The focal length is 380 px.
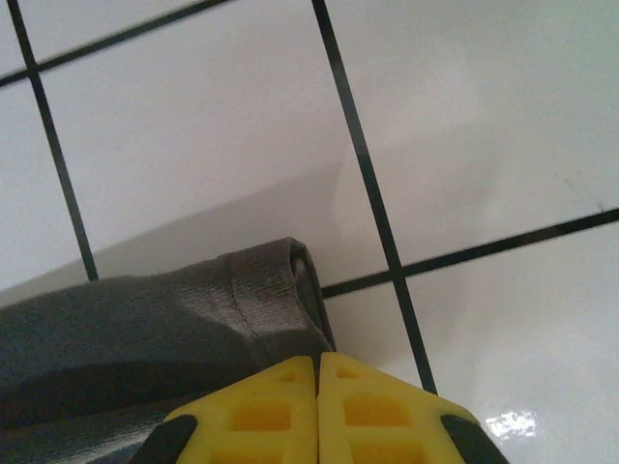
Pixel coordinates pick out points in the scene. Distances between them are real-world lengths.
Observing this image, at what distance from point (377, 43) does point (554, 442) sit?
13.4cm

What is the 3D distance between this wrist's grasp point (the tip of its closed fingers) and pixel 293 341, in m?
0.015

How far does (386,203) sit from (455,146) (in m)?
0.027

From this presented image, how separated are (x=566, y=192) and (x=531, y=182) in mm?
10

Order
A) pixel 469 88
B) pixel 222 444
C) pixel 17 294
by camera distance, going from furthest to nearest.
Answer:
pixel 17 294 > pixel 469 88 > pixel 222 444

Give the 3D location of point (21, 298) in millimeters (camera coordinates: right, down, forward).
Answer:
(-102, 22, 135)

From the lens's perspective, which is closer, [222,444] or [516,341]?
[222,444]

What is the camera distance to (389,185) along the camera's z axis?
0.118 m

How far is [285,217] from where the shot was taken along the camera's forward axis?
0.403 feet

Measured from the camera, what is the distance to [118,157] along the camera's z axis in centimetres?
12.9

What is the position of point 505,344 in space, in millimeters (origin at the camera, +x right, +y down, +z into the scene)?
(60, 33, 116)

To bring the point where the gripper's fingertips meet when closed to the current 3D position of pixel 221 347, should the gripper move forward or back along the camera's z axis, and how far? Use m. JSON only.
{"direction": "forward", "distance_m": 0.020}

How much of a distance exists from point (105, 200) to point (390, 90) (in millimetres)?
101

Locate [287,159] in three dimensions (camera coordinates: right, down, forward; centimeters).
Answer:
(-0.7, -2.4, 12.2)

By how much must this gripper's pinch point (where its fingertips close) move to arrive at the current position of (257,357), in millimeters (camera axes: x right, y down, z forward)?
(-17, 1, 18)

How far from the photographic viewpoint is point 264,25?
121 millimetres

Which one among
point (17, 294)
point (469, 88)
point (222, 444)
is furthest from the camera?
point (17, 294)

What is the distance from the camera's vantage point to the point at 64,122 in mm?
131

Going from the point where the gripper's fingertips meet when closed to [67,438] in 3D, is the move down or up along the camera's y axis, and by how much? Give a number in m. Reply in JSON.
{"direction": "down", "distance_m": 0.028}

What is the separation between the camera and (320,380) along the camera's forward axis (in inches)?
2.96

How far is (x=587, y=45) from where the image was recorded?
0.361 feet

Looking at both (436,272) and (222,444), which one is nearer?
(222,444)

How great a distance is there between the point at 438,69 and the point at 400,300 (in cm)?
7.2

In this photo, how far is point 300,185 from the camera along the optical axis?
4.80 inches

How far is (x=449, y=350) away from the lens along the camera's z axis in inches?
4.65

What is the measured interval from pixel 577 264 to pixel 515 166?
3.4cm

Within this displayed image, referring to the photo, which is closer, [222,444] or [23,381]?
[222,444]
